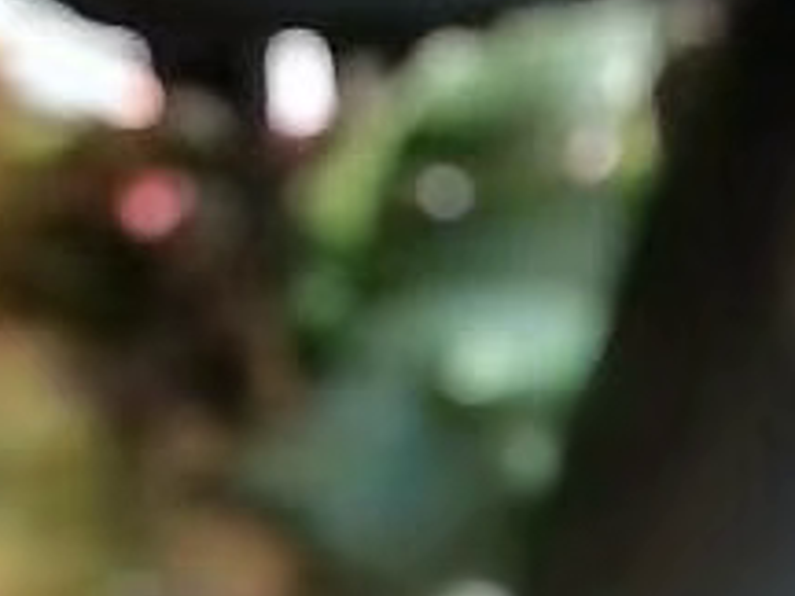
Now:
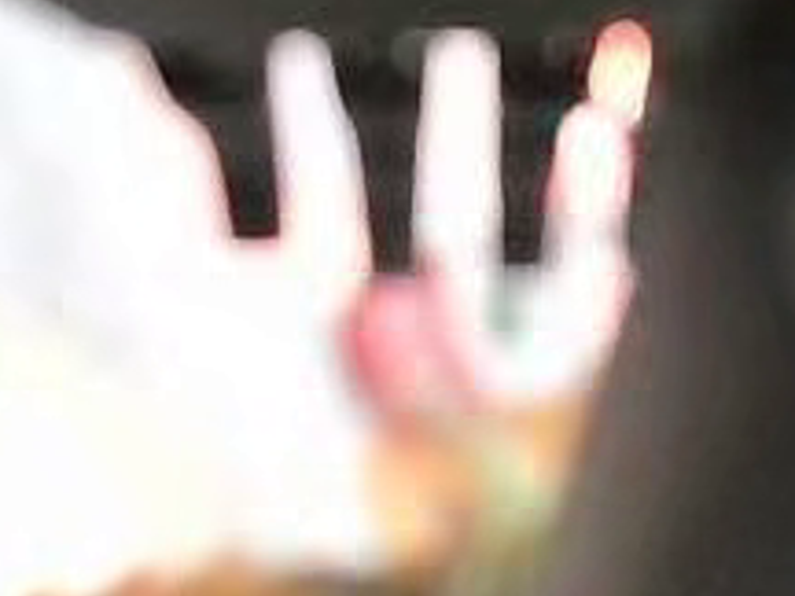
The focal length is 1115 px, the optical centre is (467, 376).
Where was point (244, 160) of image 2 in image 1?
moved
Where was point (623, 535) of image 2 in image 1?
moved
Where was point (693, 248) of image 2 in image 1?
on the gripper
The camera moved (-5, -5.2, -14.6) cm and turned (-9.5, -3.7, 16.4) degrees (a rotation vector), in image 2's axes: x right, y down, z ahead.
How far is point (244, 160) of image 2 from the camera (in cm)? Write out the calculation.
Same point in image 1: it moved, so can't triangulate
Depth: about 13.2 cm
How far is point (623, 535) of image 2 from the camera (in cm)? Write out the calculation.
Same point in image 1: it moved, so can't triangulate
Depth: about 7.4 cm
